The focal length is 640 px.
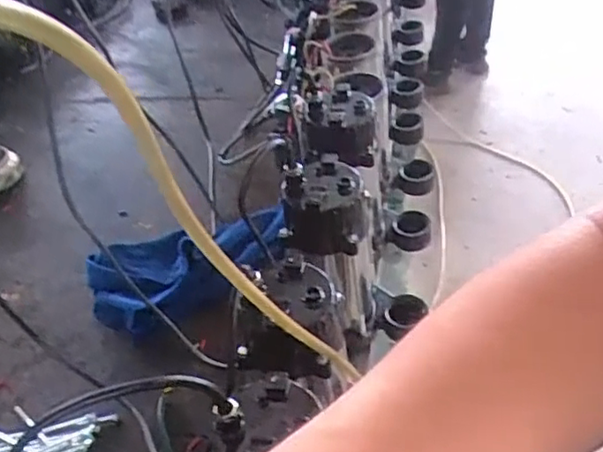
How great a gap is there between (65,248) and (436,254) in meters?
1.282

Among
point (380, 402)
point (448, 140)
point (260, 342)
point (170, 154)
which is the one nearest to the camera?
point (380, 402)

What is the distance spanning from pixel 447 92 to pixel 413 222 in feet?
6.302

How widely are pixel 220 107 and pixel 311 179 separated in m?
0.697

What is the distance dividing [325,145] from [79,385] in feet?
1.391

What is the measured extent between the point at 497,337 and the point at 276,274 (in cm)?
31.1

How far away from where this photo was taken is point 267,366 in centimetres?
59.2

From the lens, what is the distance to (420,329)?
0.324m

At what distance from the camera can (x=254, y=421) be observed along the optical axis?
0.486m

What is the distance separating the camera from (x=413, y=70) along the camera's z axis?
1358mm

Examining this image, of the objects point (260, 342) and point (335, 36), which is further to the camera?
point (335, 36)

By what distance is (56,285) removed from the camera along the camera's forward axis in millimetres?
1011

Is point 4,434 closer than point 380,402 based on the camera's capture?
No

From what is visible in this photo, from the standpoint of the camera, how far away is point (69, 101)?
4.451 feet

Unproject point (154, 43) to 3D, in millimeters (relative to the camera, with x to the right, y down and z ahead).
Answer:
(-355, -442, 1561)

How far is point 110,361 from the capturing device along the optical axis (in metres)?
0.839

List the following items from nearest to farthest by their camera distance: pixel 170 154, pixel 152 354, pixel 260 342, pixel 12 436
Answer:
pixel 260 342, pixel 12 436, pixel 152 354, pixel 170 154

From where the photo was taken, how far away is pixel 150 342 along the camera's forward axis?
2.828ft

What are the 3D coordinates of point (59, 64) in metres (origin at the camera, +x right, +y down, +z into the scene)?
(-0.491, -0.329, 1.308)

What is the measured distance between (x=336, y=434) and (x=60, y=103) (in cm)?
124.7

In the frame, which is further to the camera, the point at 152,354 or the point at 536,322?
the point at 152,354

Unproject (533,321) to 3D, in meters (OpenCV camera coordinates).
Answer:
(0.110, 0.045, 0.305)

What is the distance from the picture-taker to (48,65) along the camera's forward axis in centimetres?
130.7
